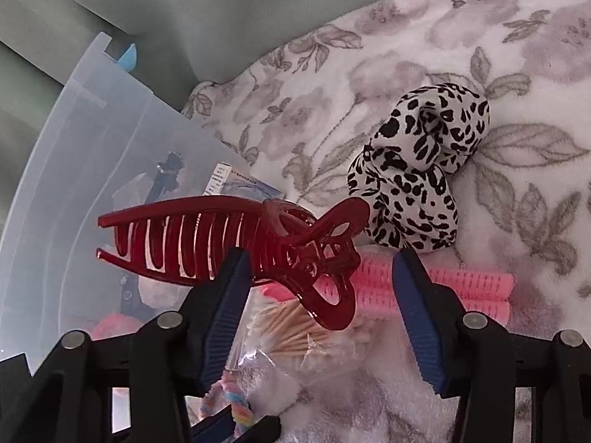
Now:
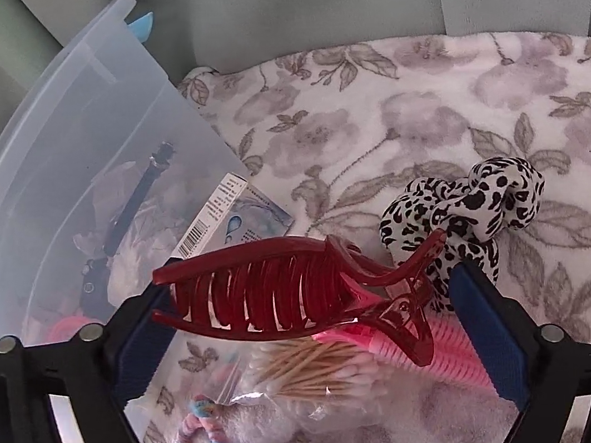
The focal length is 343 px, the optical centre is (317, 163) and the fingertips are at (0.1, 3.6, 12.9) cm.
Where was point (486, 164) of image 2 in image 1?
[405, 94]
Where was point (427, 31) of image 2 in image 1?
out of view
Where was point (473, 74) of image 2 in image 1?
[428, 24]
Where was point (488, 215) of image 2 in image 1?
[410, 140]
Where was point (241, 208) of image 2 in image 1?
[229, 189]
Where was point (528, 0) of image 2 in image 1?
out of view
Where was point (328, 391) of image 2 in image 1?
[312, 342]
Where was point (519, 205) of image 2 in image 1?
[450, 127]
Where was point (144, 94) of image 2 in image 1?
[135, 112]
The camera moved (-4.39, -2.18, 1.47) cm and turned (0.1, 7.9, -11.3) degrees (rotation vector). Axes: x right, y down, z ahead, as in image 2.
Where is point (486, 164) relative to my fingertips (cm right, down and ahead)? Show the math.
Match in image 1: (405, 94)
Lens distortion: too large to triangulate
Estimated depth ≈ 12.0 cm
Right of the camera ≈ 6.5 cm
Down from the camera ≈ 0.0 cm
From the fingertips = (right, down, depth) − fingertips = (6.5, 0.0, 12.0) − (0.1, 3.6, 12.9) = (6.4, -3.6, -0.9) cm
Is that point where the fingertips would close? no
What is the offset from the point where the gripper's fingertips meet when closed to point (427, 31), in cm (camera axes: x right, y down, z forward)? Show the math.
Match in image 1: out of view, so can't triangulate
Estimated depth ≈ 23.9 cm
Right of the camera ≈ 8.4 cm
Down from the camera ≈ -10.1 cm
From the fingertips = (right, down, depth) − fingertips = (8.4, -10.1, 23.9) − (0.1, 3.6, 12.9) = (8.3, -13.7, 11.0) cm
Is that point where the fingertips would close? no
